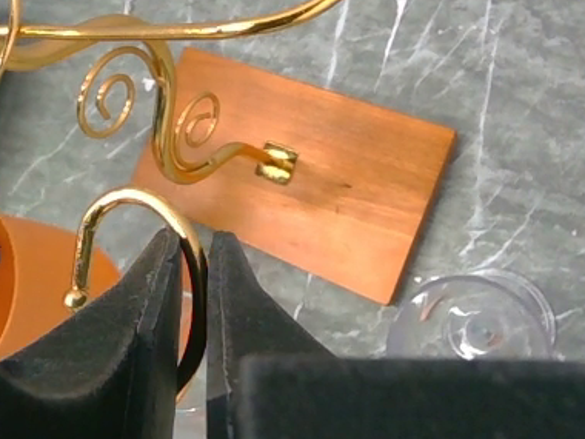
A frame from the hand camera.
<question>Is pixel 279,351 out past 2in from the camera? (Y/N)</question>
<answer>Y.</answer>
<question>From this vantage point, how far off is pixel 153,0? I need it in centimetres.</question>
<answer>Roughly 53.6cm from the viewpoint.</answer>
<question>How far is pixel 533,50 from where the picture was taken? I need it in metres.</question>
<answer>About 0.441m.</answer>
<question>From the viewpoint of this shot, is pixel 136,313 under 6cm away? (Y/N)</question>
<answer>N.</answer>
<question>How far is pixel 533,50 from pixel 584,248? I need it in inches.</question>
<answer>About 5.1in, straight-line.</answer>
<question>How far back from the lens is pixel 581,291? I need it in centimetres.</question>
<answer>I'd say 42.2cm.</answer>
